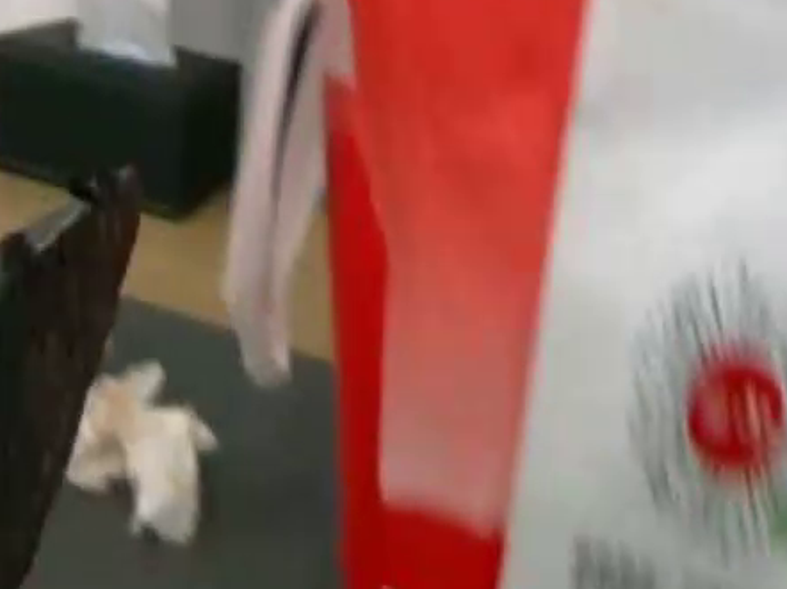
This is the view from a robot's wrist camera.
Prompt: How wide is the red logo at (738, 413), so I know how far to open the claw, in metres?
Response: 0.021

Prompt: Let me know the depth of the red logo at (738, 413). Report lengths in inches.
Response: 7.5

